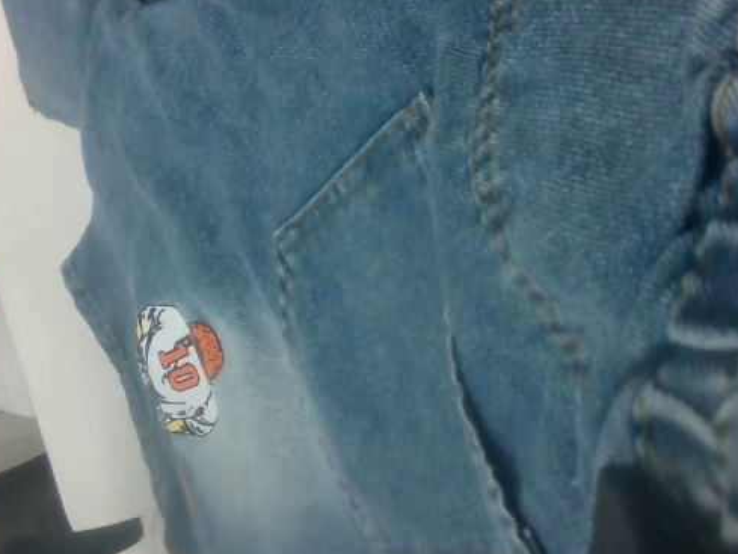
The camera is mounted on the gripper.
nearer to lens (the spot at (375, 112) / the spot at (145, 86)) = spot at (375, 112)
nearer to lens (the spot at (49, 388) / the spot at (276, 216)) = spot at (276, 216)
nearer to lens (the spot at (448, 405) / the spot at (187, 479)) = spot at (448, 405)
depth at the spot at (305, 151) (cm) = 27
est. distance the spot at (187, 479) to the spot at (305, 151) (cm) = 25
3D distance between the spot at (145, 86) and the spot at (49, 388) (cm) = 52
